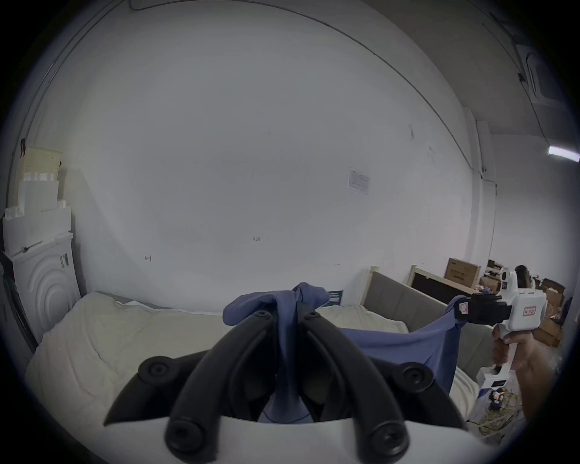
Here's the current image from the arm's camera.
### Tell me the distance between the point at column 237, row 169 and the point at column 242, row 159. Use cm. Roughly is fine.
About 6 cm.

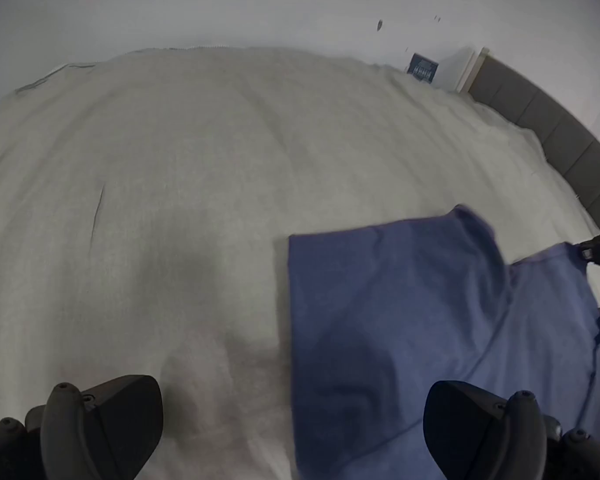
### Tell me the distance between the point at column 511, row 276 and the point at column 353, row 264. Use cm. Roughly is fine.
About 17 cm.

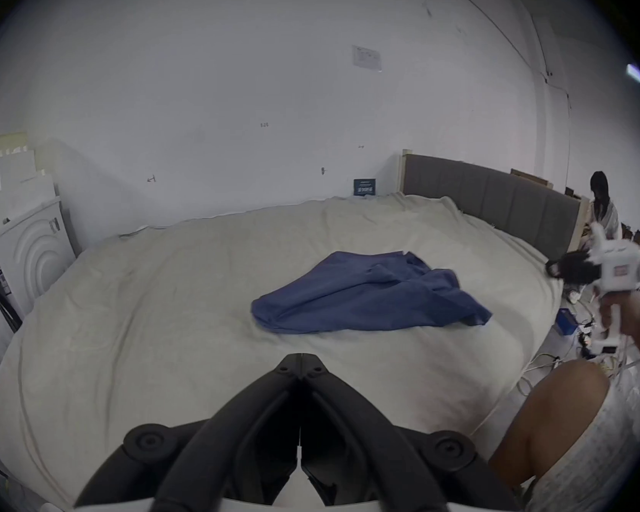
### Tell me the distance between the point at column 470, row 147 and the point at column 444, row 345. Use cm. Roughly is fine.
About 226 cm.

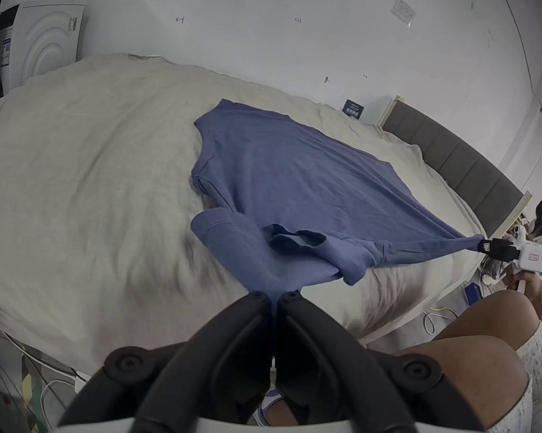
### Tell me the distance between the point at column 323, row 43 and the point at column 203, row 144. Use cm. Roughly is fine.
About 118 cm.

